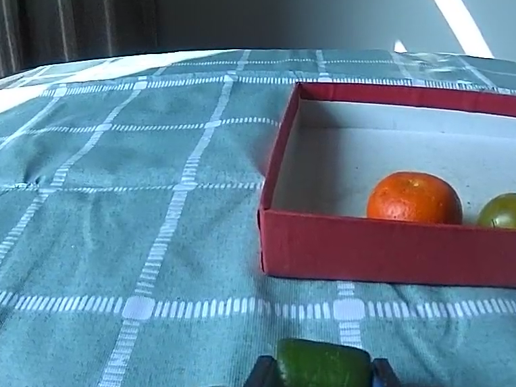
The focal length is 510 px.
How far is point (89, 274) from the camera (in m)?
0.218
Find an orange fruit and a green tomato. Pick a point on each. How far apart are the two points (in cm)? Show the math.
Orange fruit: pixel (409, 196), depth ≈ 22.1 cm
Green tomato: pixel (514, 209), depth ≈ 22.0 cm
Gap in the image plane ≈ 5.0 cm
Depth gap = 22.1 - 22.0 = 0.1 cm
Straight-line distance = sqrt(gap in the image plane^2 + depth gap^2) = sqrt(5.0^2 + 0.1^2) = 5.0 cm
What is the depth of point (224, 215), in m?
0.264
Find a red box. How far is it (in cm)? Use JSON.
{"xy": [342, 136], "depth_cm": 35.4}
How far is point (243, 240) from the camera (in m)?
0.245
